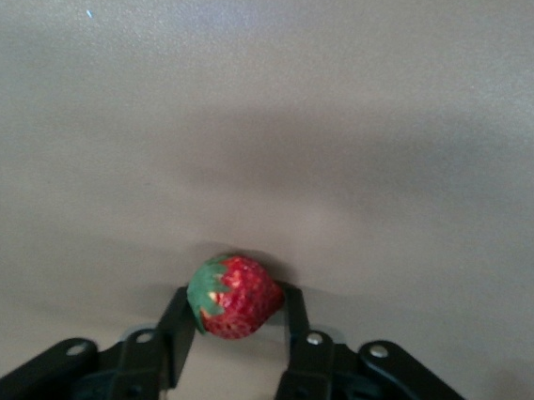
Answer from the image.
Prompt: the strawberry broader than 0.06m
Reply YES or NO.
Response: NO

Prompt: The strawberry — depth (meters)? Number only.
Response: 0.13

